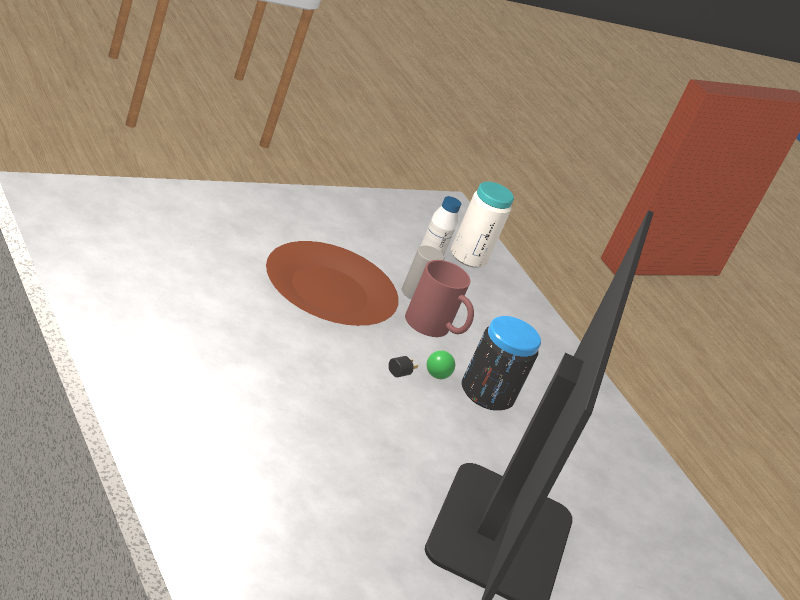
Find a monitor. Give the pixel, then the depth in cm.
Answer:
(531,472), 176.8 cm

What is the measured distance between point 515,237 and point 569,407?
2.400 meters

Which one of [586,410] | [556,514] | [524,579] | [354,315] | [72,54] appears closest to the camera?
[586,410]

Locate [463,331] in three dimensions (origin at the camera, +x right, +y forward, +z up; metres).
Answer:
(0.097, 2.163, -0.048)

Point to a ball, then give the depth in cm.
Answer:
[440, 364], 207.5 cm

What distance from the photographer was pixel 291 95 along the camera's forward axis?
4274 mm

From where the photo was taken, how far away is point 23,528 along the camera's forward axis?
1.463 metres

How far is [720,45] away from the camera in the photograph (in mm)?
6004

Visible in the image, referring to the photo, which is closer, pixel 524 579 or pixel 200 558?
pixel 200 558

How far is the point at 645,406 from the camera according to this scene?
3.540 meters

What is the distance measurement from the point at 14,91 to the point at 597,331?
2.423m

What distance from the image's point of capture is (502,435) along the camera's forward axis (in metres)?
2.043

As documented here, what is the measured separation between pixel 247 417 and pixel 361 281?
42.3 cm

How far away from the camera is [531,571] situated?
1810mm

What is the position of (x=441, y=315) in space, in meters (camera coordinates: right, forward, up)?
(0.063, 2.166, -0.024)

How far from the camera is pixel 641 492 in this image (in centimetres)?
204.4

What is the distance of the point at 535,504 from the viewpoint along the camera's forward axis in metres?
1.509

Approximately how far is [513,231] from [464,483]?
86.61 inches
